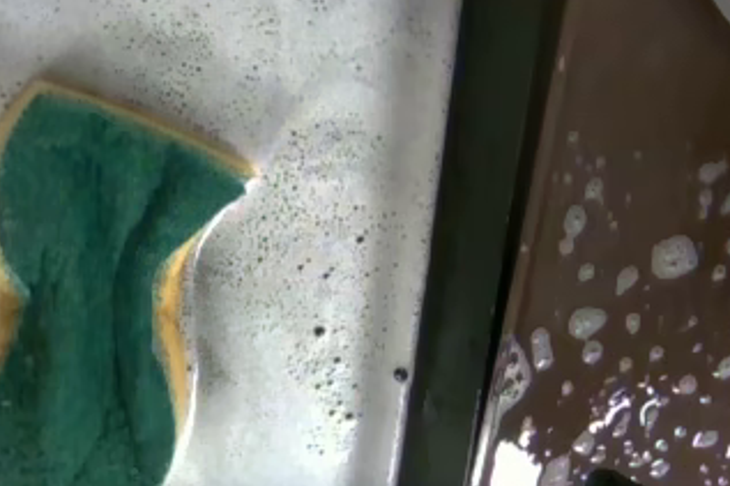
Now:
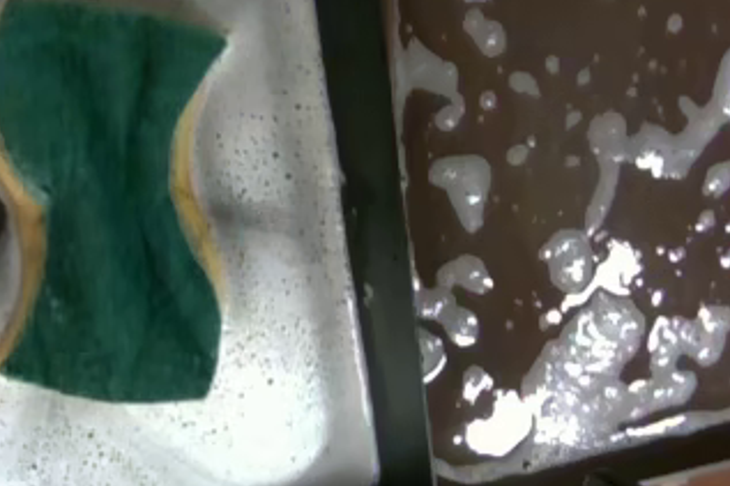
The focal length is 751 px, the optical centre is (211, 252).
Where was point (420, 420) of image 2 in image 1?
out of view
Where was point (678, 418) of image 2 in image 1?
out of view
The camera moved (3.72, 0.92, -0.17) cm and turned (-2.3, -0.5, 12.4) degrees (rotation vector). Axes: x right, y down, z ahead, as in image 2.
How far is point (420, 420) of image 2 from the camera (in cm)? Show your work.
Match in image 1: out of view, so can't triangulate
Depth by eye ≈ 28.8 cm
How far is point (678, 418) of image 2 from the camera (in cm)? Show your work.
Match in image 1: out of view, so can't triangulate
Depth by eye ≈ 31.9 cm
